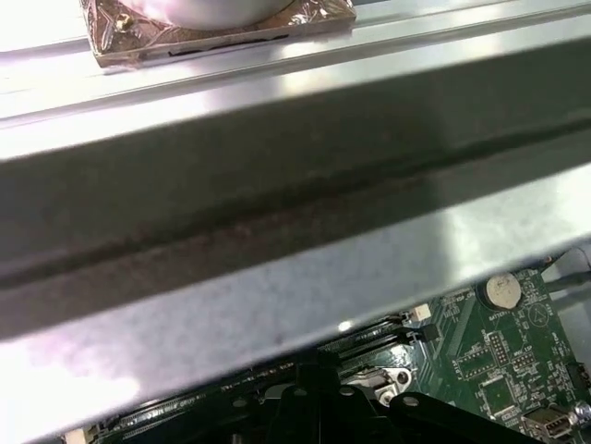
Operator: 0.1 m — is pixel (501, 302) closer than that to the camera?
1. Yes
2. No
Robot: 2
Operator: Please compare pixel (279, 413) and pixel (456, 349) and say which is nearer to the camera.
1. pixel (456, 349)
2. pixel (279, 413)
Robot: 2
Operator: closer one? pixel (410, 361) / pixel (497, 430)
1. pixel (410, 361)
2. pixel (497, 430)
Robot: 2
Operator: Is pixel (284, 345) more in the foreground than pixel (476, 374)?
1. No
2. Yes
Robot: 2
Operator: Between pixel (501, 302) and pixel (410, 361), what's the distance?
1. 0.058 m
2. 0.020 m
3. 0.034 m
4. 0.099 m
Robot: 1
